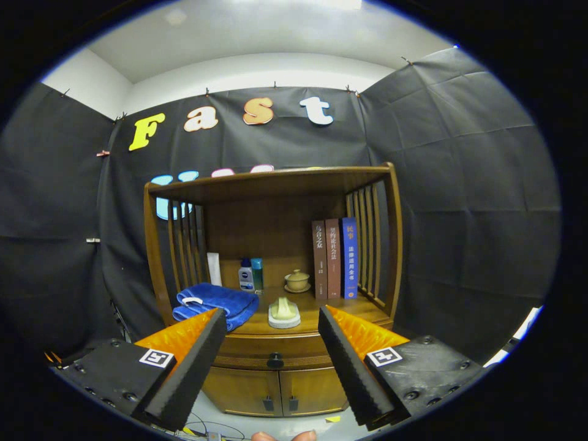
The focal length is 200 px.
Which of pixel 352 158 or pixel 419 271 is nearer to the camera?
pixel 419 271

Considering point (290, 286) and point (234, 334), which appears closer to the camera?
point (234, 334)

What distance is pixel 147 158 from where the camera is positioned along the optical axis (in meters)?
0.992

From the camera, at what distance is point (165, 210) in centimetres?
94.5

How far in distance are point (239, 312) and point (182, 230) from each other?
312 millimetres

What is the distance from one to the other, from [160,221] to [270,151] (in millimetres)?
780

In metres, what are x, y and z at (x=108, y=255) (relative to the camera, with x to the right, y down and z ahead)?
(-1.197, 0.246, 0.869)

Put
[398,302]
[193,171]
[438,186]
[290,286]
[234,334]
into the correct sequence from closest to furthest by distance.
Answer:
[234,334]
[290,286]
[438,186]
[398,302]
[193,171]

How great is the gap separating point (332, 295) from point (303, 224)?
0.984ft

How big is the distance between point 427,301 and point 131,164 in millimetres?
1979

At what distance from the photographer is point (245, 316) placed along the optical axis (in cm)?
42.8

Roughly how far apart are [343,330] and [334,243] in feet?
1.511

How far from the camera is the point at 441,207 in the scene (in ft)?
2.432

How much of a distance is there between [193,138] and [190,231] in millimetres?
834

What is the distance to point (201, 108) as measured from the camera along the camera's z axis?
3.516ft

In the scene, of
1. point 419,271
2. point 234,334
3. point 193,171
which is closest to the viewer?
point 234,334

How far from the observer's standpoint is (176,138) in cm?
103.3

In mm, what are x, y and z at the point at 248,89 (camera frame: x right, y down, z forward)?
(-292, -1106, 1134)

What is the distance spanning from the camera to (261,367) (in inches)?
13.34

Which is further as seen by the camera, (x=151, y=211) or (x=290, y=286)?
(x=290, y=286)

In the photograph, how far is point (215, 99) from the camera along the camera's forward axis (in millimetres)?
1092

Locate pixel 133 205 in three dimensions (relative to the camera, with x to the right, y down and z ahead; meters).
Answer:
(-0.995, -0.122, 0.958)

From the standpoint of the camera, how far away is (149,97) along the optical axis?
104.1 centimetres
